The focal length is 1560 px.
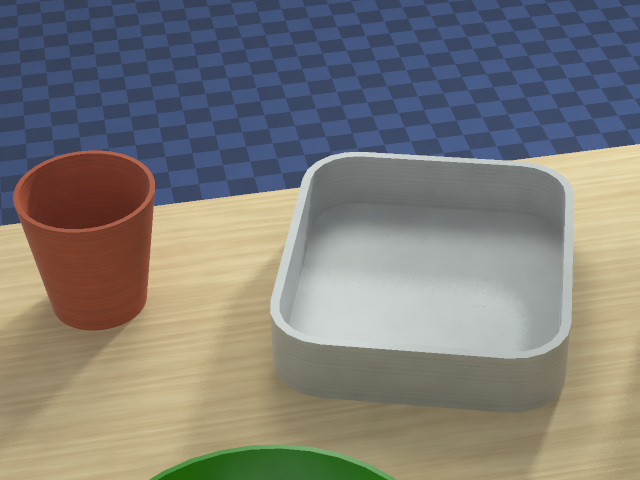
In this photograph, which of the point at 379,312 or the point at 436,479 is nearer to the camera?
the point at 436,479

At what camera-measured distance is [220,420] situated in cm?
86.5

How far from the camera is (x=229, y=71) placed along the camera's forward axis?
2.495 metres

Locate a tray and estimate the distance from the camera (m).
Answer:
[427, 282], 0.952 m

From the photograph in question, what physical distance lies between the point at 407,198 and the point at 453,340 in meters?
0.135

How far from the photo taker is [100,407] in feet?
2.872

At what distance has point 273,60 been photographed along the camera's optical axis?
2.519 meters

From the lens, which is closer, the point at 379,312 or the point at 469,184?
the point at 379,312

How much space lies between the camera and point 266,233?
3.284 ft

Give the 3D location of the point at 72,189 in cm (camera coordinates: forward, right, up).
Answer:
(94.0, -14.9, 3.0)

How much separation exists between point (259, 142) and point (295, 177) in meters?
0.108

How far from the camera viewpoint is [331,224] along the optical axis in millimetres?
1002

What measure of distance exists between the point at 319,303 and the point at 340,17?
1.737 m

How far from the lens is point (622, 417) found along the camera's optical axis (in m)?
0.859

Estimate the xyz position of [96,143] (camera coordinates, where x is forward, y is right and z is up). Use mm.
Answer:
(2338, -334, 144)

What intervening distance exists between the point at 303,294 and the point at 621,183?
23.9cm

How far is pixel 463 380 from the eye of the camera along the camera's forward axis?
854 millimetres

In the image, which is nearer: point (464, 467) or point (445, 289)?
point (464, 467)
